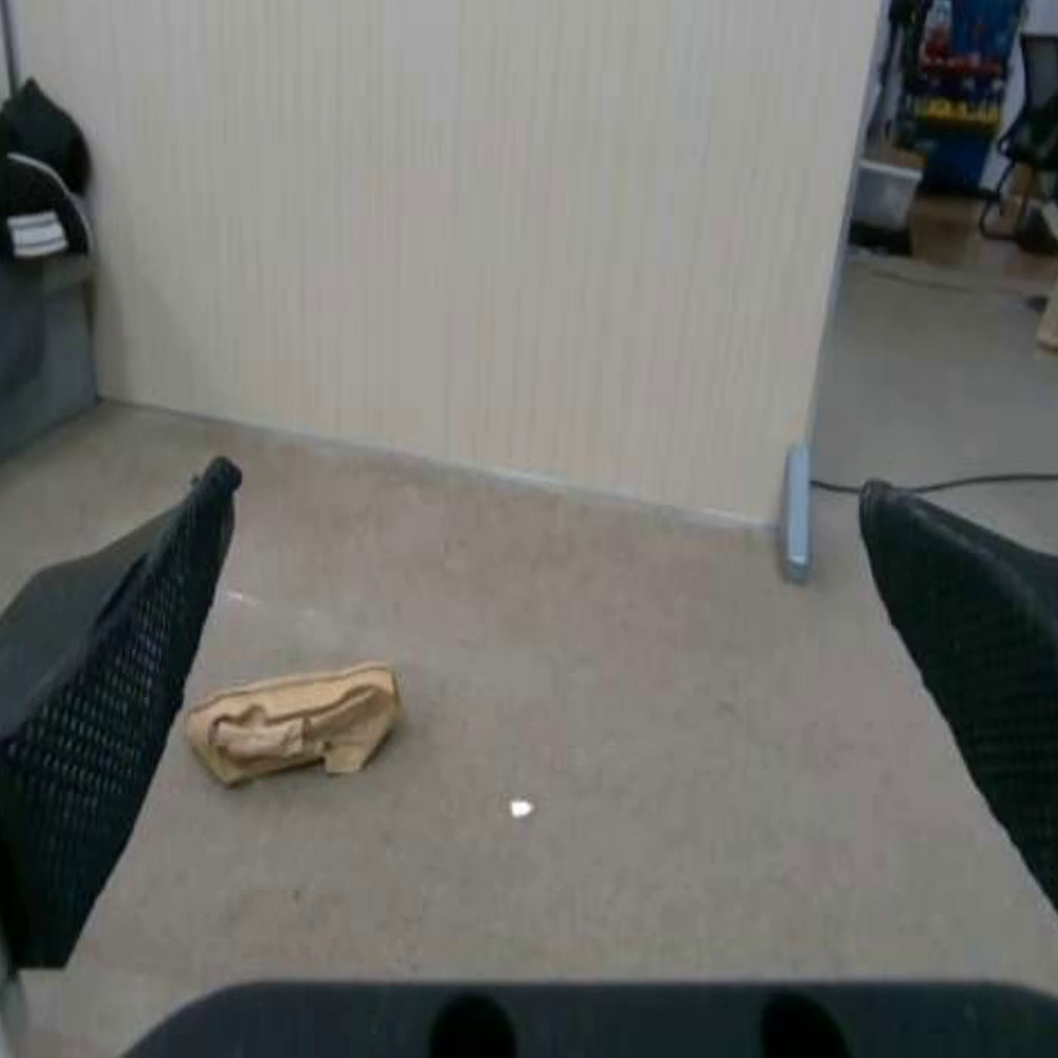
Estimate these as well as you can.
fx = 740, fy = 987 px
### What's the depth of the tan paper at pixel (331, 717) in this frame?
Close to 66.9cm.

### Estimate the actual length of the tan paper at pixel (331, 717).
18.3cm.

